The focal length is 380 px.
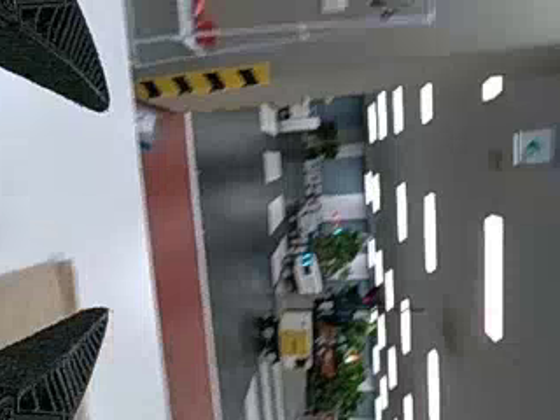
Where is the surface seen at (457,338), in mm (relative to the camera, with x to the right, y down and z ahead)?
(2419, 1758, 5281)

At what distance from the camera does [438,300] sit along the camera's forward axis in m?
6.163

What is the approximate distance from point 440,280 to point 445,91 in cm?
283.9

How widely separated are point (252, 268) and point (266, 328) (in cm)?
101.9

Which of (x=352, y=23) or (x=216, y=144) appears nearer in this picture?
(x=352, y=23)

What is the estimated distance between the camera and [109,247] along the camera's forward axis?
471mm

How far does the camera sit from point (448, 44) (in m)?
1.874

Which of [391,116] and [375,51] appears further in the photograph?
[391,116]

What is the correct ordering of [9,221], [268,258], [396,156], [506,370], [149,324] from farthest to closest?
[396,156] > [268,258] > [506,370] > [149,324] > [9,221]

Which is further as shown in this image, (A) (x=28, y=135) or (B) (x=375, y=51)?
(B) (x=375, y=51)

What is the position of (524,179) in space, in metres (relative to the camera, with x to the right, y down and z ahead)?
(2.060, -0.260, 3.287)

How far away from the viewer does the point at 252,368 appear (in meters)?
4.807

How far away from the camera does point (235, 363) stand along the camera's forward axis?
4073mm

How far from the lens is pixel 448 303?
18.428 ft

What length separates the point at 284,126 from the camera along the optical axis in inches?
362.15

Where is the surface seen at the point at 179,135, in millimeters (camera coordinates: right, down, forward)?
(-786, -580, 2916)

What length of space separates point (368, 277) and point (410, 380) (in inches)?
224.88

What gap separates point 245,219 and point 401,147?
15.863ft

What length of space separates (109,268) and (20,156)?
0.181m

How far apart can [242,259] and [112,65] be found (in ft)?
14.099

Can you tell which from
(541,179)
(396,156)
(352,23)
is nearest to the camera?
(352,23)

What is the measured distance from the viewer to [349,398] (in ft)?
33.143

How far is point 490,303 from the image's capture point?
400.7cm
